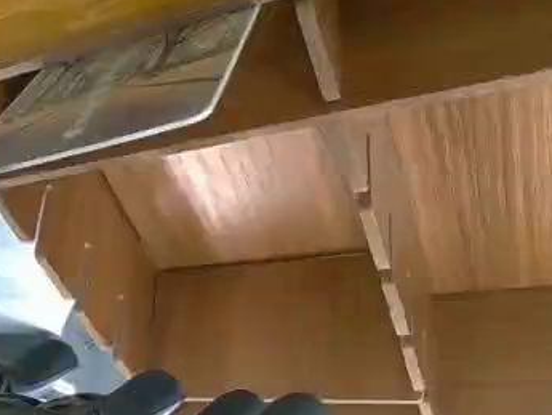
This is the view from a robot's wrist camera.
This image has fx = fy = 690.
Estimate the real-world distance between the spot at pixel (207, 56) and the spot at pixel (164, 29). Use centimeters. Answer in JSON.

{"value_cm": 2.5}

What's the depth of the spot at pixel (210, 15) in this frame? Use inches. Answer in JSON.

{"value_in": 5.6}

